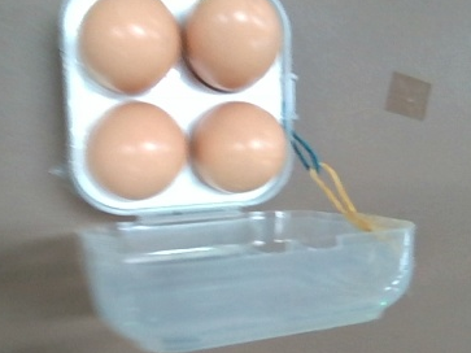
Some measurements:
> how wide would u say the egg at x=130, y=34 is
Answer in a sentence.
The egg at x=130, y=34 is approximately 39 mm in width.
